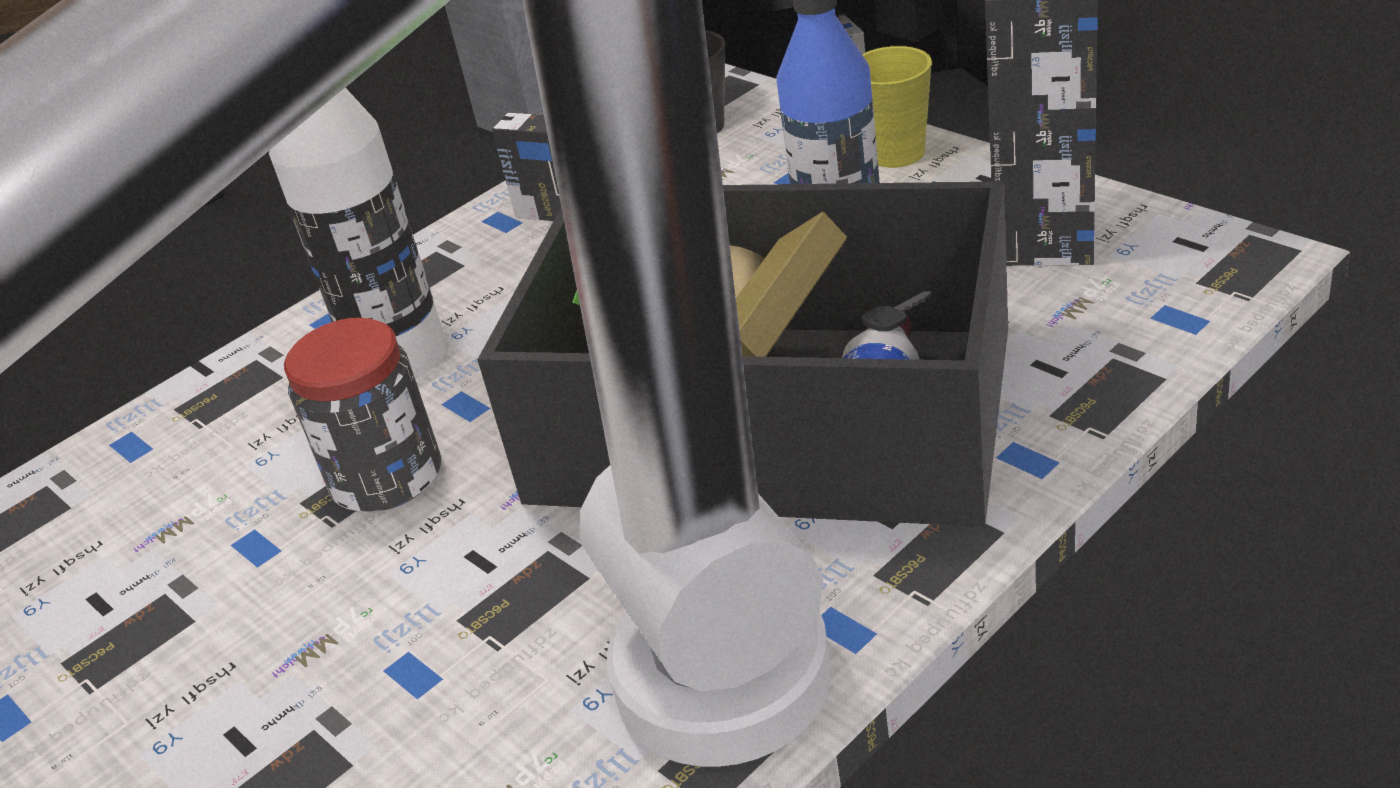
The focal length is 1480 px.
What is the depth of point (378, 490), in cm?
97.1
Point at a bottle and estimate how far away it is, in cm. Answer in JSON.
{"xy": [358, 226], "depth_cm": 102.1}
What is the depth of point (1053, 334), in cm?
102.9
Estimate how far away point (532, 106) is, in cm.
277.7
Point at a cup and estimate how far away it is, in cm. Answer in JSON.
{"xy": [899, 103], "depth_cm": 119.3}
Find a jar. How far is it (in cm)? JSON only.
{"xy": [362, 414], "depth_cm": 93.4}
